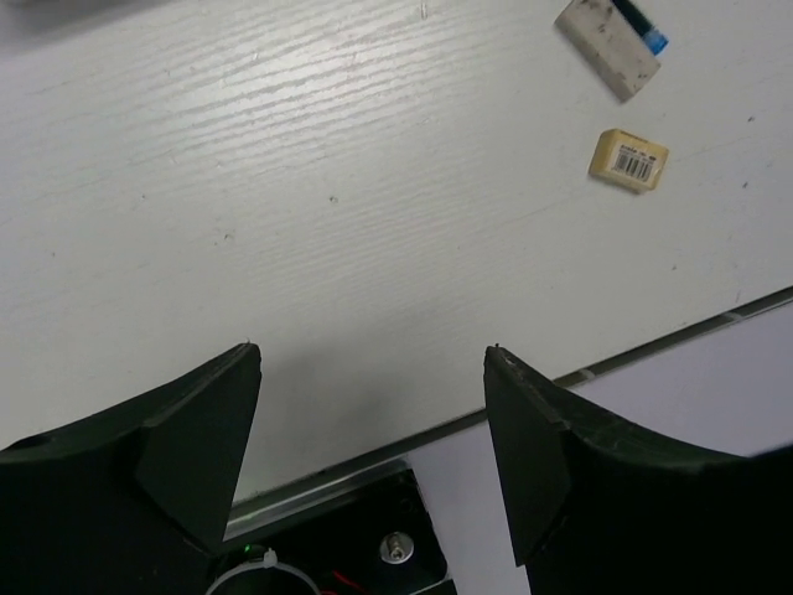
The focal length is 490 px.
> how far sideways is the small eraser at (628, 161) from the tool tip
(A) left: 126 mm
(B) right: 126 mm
B
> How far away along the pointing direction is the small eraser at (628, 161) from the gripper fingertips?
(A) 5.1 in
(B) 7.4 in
A
